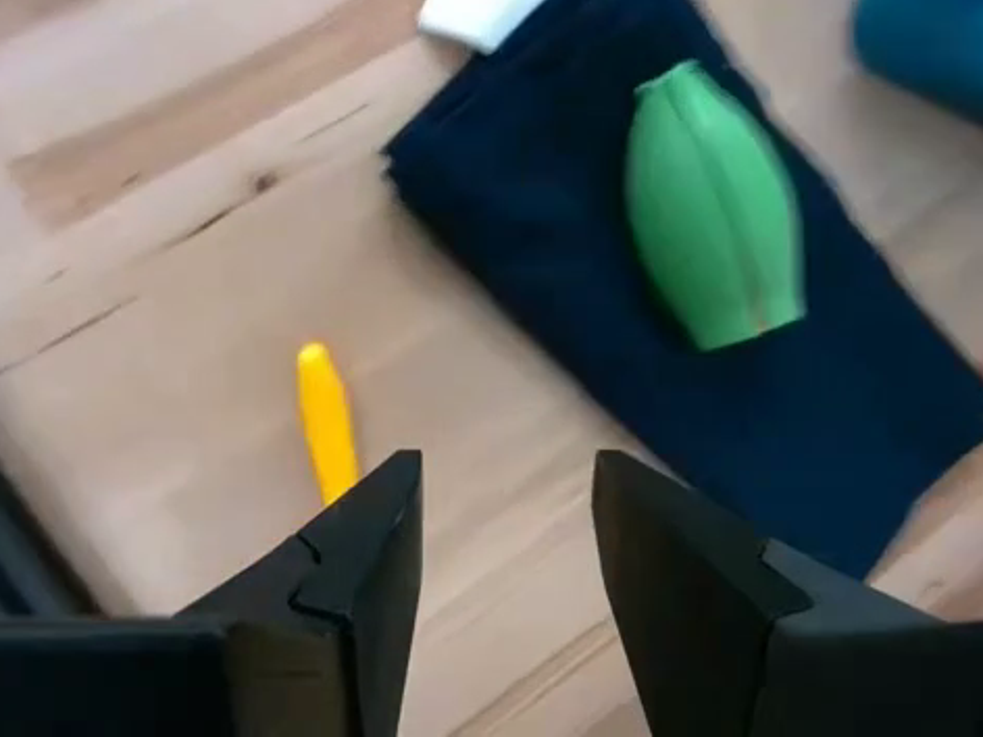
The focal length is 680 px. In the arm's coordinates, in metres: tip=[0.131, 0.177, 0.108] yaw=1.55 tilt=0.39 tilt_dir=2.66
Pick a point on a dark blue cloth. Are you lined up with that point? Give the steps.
Dark blue cloth: pixel (871, 404)
Where the gripper would land: (424, 421)
Gap right in the picture ≈ 0.170 m
Gap up in the picture ≈ 0.004 m
Picture right, in the arm's axes = (cos(yaw), sin(yaw)) = (cos(1.55), sin(1.55)) = (0.021, 1.000)
Picture up, in the arm's axes = (-sin(yaw), cos(yaw)) = (-1.000, 0.021)
Move = gap right * picture right + gap up * picture up = 0.170 * (0.021, 1.000) + 0.004 * (-1.000, 0.021) = (0.000, 0.170) m
Goal = tip + move = (0.131, 0.177) + (0.000, 0.170) = (0.131, 0.347) m
Length of the move = sqrt(0.000^2 + 0.170^2) = 0.170 m
Lined up (within 0.02 m)? 0.170 >= 0.02, so no
